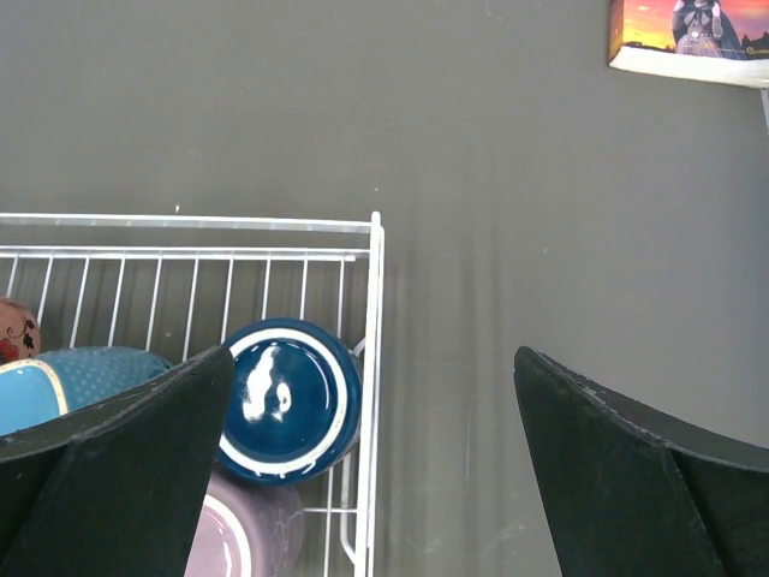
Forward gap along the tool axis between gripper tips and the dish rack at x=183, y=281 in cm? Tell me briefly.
Around 17 cm to go.
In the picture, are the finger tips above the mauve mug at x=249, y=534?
Yes.
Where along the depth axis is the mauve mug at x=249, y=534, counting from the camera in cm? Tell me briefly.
Close to 22 cm.
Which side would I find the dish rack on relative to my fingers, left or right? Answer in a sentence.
Pretty sure it's left.
